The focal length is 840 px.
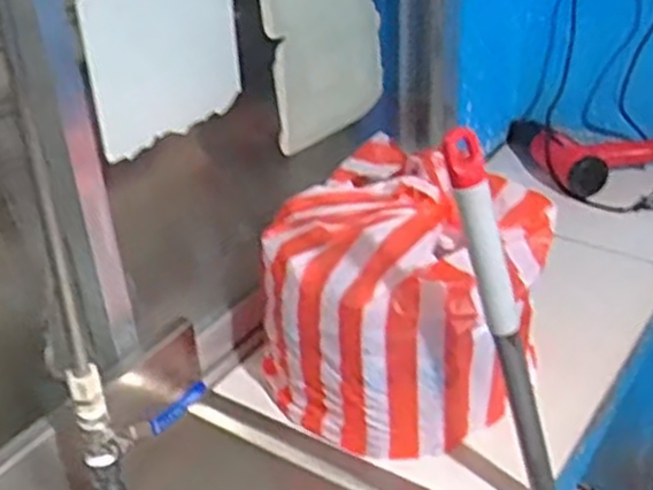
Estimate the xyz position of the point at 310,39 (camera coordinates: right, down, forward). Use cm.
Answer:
(-2.0, -26.3, 107.2)

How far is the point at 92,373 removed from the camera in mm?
712

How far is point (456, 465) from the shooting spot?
0.923 m

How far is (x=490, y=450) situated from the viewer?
3.131 feet

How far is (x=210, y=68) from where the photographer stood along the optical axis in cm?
95.0

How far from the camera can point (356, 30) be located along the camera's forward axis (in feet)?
3.760

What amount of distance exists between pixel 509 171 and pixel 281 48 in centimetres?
75.3

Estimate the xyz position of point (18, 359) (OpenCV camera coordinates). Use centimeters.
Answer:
(-34.0, 12.7, 93.5)

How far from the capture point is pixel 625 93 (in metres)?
1.544

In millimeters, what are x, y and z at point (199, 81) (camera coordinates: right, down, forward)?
(-144, -186, 952)

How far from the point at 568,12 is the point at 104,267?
1.028 m

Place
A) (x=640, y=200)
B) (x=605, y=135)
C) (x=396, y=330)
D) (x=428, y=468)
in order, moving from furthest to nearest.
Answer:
(x=605, y=135) → (x=640, y=200) → (x=428, y=468) → (x=396, y=330)

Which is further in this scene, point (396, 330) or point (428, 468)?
point (428, 468)

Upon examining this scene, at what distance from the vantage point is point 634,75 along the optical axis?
4.933ft

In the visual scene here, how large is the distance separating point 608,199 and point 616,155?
22.9 cm

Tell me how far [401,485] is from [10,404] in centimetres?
43.2

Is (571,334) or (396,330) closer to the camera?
(396,330)

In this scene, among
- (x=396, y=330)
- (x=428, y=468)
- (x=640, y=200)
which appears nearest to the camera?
(x=396, y=330)

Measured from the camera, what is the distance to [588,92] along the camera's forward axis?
1.592 metres

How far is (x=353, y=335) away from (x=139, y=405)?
256 mm

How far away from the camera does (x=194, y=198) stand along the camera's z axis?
3.289 feet

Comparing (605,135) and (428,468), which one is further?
(605,135)

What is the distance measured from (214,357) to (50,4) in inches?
20.16
